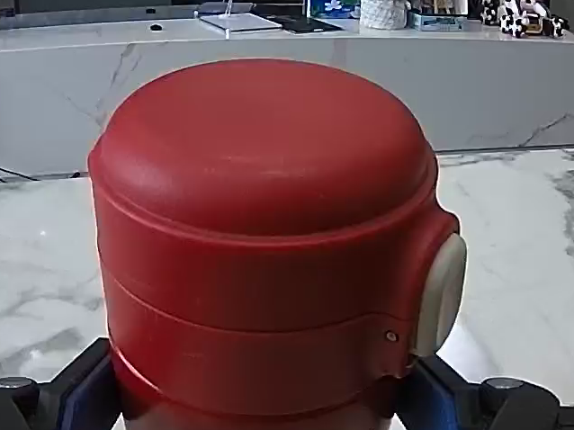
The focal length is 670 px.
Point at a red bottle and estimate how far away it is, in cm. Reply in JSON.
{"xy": [261, 277], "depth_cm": 9.3}
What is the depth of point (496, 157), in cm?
59.5
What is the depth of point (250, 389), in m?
0.10
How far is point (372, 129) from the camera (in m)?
0.10
